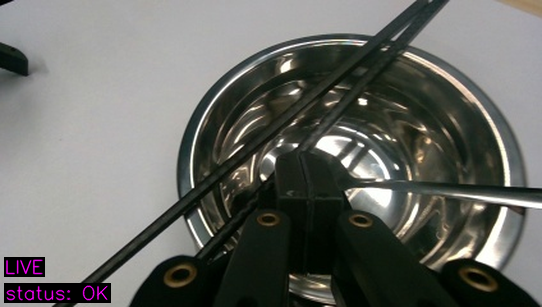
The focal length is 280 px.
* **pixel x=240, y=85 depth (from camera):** 14.5 cm
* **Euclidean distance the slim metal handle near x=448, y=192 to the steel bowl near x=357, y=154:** 5.5 cm
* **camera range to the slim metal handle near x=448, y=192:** 10.9 cm
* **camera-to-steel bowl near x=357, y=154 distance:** 15.8 cm
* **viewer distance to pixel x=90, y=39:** 26.4 cm
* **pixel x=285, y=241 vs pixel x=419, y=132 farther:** Pixel x=419, y=132
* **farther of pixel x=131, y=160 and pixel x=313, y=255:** Pixel x=131, y=160
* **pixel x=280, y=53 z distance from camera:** 15.0 cm
